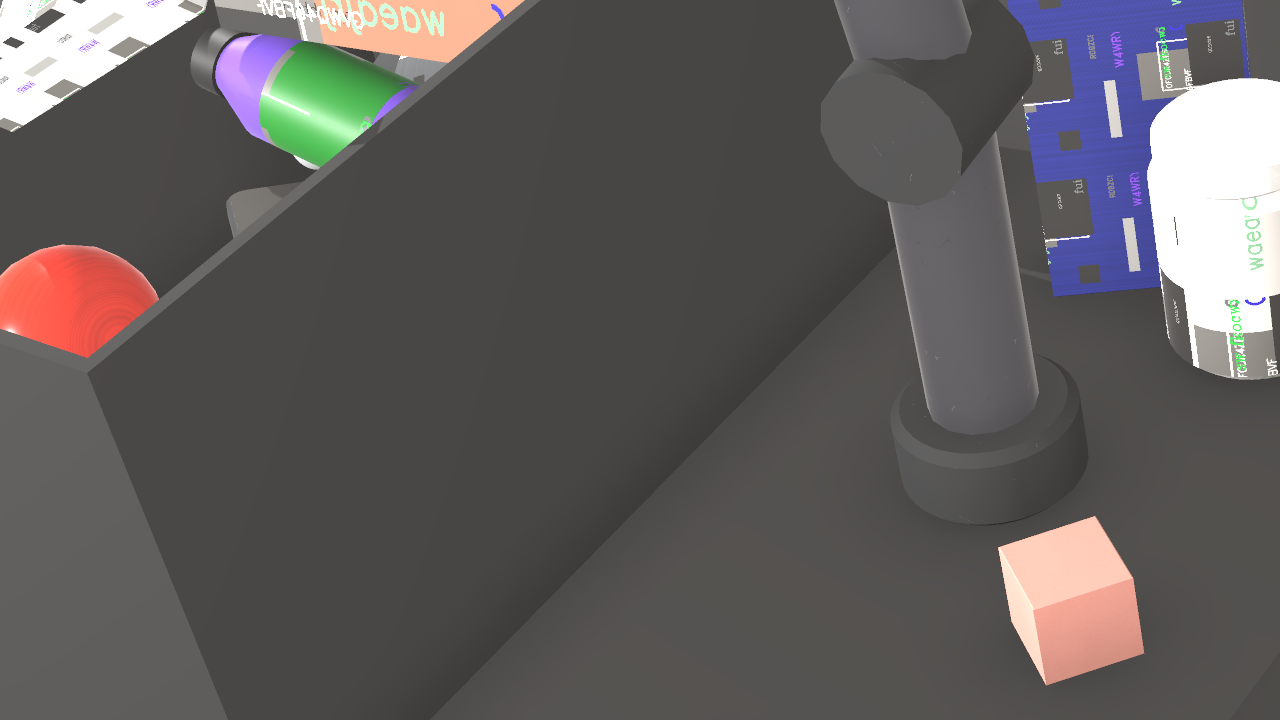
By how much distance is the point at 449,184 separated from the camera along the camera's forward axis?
3.289 ft

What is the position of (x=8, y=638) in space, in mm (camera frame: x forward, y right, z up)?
(1050, -229, -101)

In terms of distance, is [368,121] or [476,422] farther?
[368,121]

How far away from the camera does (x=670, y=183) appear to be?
1.103 m

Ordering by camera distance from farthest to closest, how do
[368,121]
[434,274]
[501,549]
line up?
[368,121] > [501,549] > [434,274]

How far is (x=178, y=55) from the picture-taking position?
129.0 centimetres

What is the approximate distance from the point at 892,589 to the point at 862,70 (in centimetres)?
20.3

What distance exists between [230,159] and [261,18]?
0.154 m

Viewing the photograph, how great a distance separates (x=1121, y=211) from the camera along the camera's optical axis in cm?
115.7

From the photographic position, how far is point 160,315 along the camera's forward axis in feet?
2.981

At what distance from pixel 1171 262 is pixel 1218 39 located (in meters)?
0.087

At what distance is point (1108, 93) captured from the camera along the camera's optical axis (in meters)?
1.124

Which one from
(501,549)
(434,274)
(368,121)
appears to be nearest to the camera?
(434,274)

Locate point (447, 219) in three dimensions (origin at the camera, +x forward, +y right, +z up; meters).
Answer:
(1.006, -0.067, 0.049)

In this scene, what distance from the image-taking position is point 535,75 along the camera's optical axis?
1026mm

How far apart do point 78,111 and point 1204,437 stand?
50.1 centimetres

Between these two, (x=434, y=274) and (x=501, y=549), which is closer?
(x=434, y=274)

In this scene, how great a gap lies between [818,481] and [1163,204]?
0.170 meters

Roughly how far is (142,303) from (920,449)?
294mm

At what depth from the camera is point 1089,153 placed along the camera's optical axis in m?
1.142

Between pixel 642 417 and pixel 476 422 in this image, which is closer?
pixel 476 422

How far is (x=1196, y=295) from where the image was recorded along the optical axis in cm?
109.8

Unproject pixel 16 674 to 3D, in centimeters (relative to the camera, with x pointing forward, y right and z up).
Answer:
(106.5, -22.9, -11.6)
